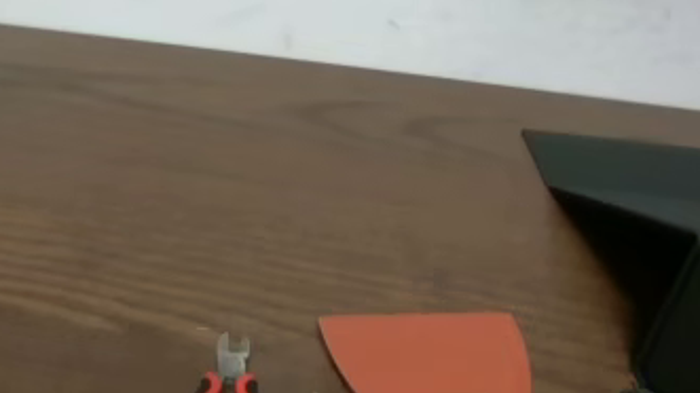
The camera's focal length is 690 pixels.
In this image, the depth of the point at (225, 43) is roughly 61.4 centimetres.
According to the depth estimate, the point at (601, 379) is 34.5 centimetres from the camera.
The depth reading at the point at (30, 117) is 48.0 centimetres.
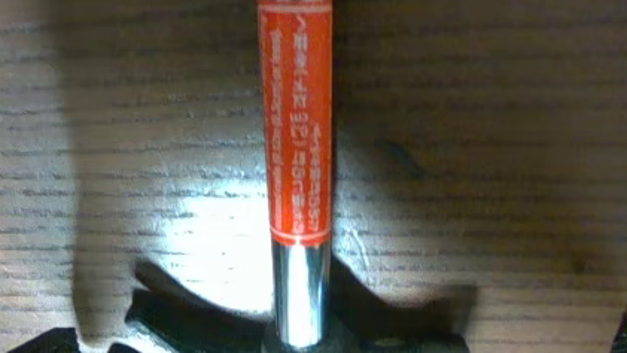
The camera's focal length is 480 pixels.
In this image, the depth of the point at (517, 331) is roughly 9.7 centimetres.
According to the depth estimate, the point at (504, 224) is 8.7 centimetres from the camera.
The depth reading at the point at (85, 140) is 8.1 centimetres.
